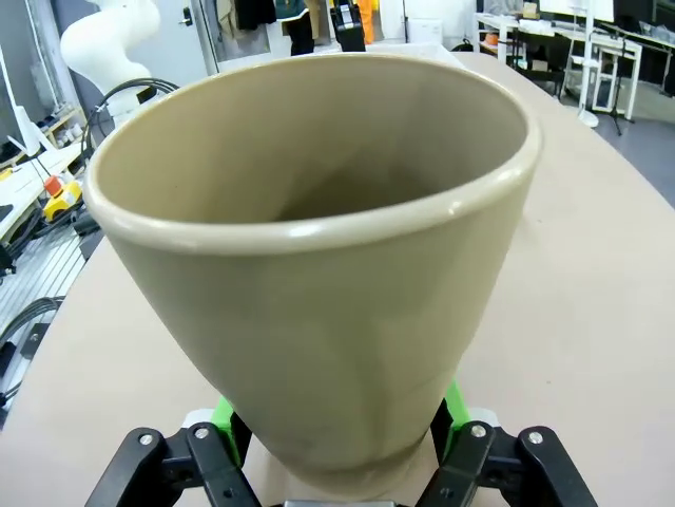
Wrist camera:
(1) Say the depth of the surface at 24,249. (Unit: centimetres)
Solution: 65.0 centimetres
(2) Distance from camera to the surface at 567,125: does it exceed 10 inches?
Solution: yes
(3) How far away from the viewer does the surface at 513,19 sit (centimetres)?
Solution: 241.0 centimetres
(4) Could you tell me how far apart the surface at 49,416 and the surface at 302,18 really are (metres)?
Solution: 3.375 metres
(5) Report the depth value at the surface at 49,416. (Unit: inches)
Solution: 7.8 inches
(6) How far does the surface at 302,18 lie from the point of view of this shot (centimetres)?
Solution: 276.3 centimetres
